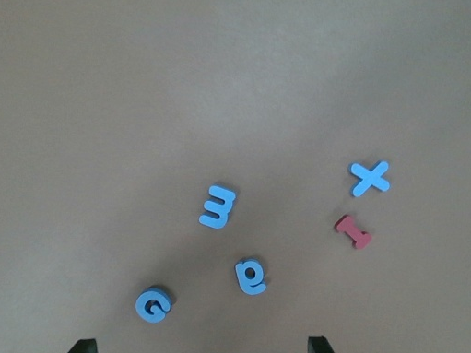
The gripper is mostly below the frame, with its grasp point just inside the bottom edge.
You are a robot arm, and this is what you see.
Operator: Need the left-right offset of the blue letter at pixel x=253, y=285 wrt the fingertips.
Robot: right: 1.4 inches
Operator: lateral offset of the blue cross at pixel x=370, y=177 from the gripper fingers?
Robot: right: 5.3 inches
Operator: Do the fingers need to come up or go down in the wrist cam's view to aim at the blue cross at pixel x=370, y=177?
Robot: up
